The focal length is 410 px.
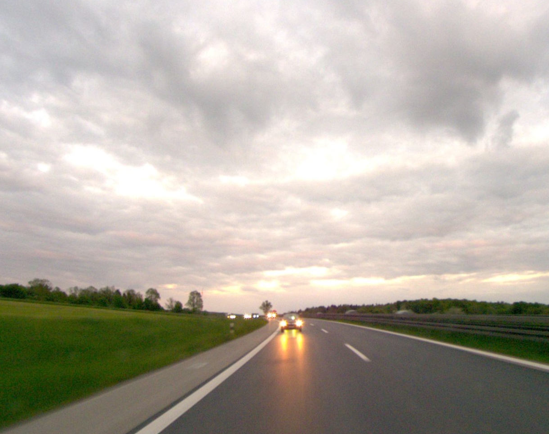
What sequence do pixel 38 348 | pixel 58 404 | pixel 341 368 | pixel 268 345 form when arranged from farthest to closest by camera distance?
pixel 268 345 > pixel 38 348 > pixel 341 368 > pixel 58 404

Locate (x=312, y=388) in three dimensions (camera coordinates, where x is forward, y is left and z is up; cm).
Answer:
(814, -81, -361)

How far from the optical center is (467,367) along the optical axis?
10058mm

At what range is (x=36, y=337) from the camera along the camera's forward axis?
12.8 meters

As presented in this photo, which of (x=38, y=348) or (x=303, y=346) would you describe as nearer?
(x=38, y=348)

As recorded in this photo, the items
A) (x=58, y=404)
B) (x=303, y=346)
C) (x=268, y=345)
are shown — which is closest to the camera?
(x=58, y=404)

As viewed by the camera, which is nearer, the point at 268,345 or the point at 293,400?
the point at 293,400

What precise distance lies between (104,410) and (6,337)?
7.90 meters

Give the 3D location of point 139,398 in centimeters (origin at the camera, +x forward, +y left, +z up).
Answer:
(800, 274, -364)

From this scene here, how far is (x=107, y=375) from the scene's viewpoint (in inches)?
382

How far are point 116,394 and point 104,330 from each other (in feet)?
36.5

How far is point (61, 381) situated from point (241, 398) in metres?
3.66

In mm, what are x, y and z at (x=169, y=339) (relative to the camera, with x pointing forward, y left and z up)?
(19218, 4960, -5794)

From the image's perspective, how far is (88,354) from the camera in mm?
12906

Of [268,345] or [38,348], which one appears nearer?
[38,348]

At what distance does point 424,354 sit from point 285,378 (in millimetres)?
6328

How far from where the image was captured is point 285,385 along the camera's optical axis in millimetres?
8651

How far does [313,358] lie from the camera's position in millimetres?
13719

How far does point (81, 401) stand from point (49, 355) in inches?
194

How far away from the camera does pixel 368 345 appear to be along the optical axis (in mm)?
17841

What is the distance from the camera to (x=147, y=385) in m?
9.44

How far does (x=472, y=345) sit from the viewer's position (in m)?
14.8

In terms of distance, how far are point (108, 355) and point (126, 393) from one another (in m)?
5.62
